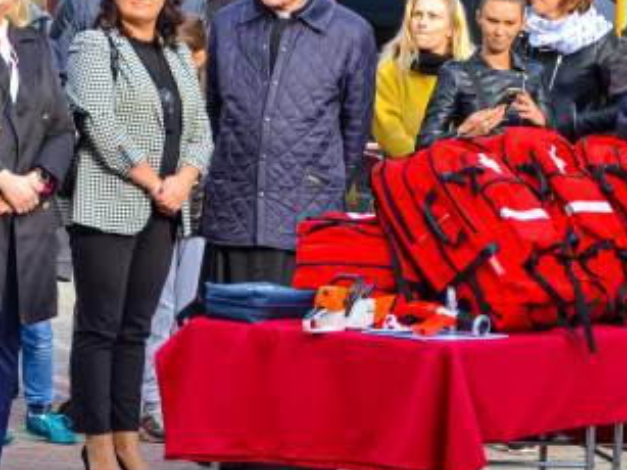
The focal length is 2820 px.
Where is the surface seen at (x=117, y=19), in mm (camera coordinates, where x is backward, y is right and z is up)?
(-11031, -770, 847)

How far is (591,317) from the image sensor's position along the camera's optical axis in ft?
27.5

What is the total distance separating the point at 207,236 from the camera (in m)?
11.1

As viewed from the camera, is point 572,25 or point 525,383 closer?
point 525,383

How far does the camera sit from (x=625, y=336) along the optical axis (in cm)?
845

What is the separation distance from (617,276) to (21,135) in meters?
3.03

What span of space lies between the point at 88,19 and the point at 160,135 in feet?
5.75

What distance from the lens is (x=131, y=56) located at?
1097 centimetres

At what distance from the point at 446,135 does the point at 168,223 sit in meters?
1.27

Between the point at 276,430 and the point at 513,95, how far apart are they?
3.48 metres

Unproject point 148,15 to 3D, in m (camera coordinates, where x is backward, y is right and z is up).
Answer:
(-10.97, -0.65, 0.86)

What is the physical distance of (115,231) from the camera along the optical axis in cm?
1083

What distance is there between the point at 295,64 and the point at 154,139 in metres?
0.63

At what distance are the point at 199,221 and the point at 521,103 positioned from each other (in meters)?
1.37

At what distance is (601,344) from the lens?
8396 millimetres

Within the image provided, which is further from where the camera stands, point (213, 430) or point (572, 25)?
point (572, 25)

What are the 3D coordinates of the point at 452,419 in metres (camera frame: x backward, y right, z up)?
(-7.85, 0.38, -0.51)

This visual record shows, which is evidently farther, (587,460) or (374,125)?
(374,125)

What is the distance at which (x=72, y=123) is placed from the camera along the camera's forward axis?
10.8m

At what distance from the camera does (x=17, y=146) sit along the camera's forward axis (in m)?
10.6

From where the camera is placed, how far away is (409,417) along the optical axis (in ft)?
26.0
